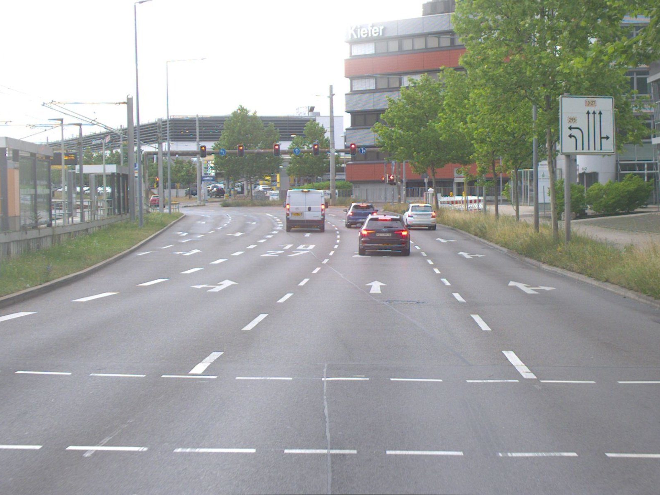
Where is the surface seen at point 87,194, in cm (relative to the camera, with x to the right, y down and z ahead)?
(-970, -210, 5666)

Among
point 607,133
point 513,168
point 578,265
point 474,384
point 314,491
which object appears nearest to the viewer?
point 314,491

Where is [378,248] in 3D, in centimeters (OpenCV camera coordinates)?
(166, 3, 4834)

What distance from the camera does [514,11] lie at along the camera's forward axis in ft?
148

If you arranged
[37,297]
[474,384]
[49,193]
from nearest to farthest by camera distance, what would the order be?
[474,384], [37,297], [49,193]

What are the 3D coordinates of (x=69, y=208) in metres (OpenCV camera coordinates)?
(-9.38, -1.41, 50.89)

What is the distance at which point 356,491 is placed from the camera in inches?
314

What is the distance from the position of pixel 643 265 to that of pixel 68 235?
79.4 feet

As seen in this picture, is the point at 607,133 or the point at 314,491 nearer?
the point at 314,491

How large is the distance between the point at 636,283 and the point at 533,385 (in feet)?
49.4

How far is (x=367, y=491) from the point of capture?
798 cm

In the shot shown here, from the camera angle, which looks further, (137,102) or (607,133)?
(137,102)

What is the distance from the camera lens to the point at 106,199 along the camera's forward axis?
212 ft

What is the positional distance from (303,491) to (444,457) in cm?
148

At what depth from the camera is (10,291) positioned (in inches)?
948

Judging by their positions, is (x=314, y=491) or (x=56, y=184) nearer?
(x=314, y=491)

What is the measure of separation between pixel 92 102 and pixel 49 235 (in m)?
34.7

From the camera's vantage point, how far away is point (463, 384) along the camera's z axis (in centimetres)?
1321

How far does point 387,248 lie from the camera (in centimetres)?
4854

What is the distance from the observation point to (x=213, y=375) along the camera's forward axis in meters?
13.6

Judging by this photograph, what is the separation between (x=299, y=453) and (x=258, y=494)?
147 cm

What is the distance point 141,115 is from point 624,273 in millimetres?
51609

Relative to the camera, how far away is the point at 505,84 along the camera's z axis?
43.9 meters
